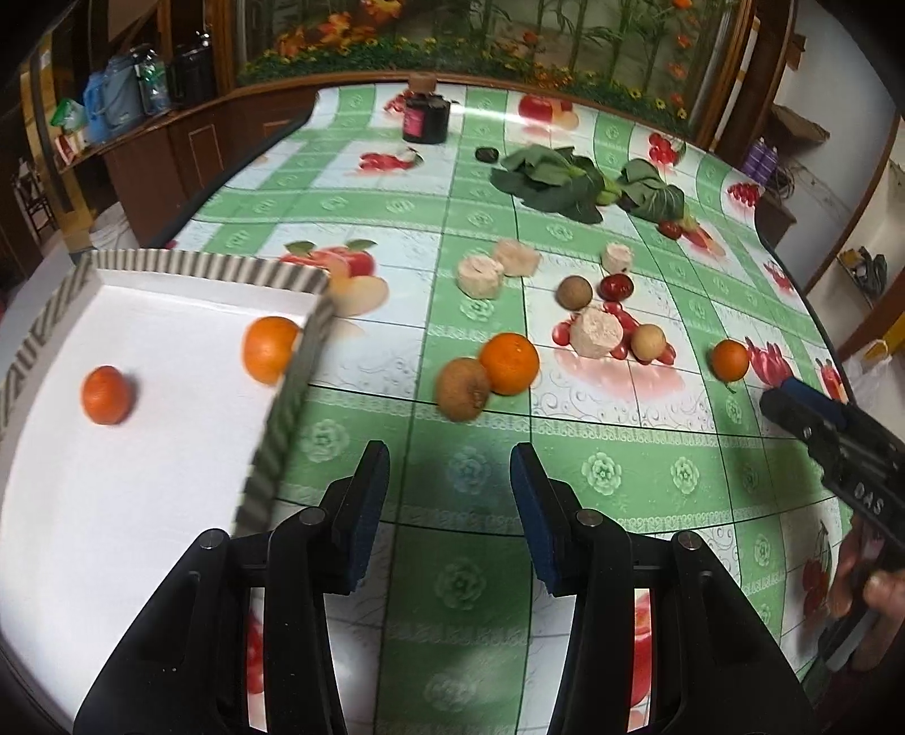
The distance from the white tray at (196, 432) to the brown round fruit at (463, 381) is 13 cm.
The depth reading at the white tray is 14 cm.
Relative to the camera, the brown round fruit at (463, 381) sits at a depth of 15 cm.
